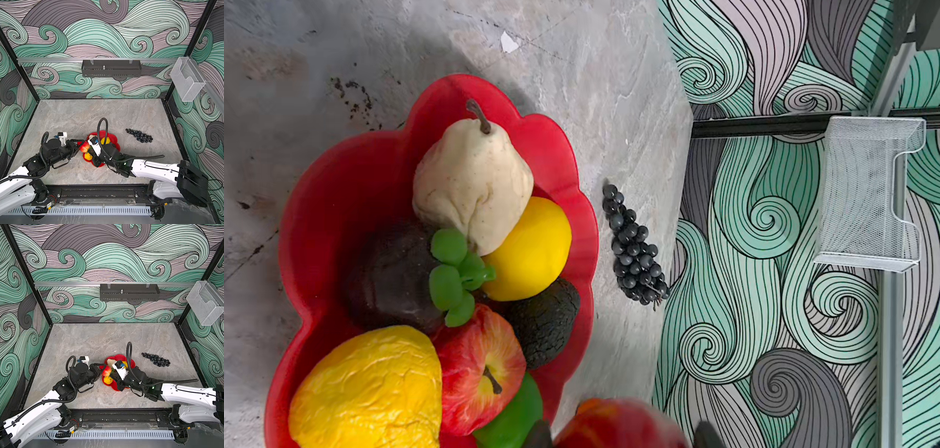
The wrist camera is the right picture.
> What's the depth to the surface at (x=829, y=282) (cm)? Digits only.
66.2
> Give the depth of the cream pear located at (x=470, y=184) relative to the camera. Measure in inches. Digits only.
7.6
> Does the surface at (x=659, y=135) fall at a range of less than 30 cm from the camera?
no
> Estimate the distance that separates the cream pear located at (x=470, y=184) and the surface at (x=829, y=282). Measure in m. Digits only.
0.740
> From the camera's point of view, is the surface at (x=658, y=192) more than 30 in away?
no
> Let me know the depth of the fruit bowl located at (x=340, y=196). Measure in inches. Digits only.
6.8
